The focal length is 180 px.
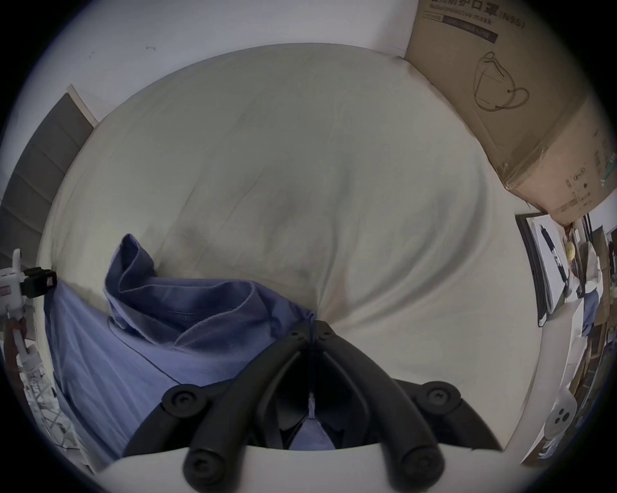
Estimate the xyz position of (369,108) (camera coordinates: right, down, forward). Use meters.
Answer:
(0.077, -0.174, 0.178)

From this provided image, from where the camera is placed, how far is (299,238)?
123 mm

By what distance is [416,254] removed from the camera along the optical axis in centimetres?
12.0

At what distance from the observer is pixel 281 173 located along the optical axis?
140 millimetres

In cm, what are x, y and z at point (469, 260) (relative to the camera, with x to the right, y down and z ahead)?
(13.9, 1.1, 11.8)

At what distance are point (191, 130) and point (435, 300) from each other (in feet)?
1.017

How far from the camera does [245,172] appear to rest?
0.141 metres

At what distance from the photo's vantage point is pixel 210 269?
0.383 feet

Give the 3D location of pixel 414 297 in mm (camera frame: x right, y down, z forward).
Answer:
(74, 35, 110)

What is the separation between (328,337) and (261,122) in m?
0.206

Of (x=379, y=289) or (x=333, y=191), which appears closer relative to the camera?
(x=379, y=289)

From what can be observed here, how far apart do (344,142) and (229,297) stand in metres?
0.168

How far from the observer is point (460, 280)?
0.114m

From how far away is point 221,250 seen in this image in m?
0.121

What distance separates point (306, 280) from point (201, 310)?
3.68 inches

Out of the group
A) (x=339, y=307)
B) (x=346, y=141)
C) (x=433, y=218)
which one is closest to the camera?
(x=339, y=307)

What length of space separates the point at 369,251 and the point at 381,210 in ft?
0.116

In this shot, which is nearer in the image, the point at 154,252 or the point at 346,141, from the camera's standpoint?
the point at 154,252

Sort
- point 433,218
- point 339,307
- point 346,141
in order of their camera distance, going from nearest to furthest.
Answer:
point 339,307 < point 433,218 < point 346,141

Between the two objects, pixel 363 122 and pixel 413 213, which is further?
pixel 363 122

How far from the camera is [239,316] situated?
0.396ft

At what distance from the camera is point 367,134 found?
0.520ft

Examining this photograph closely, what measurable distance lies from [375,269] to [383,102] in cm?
23.4
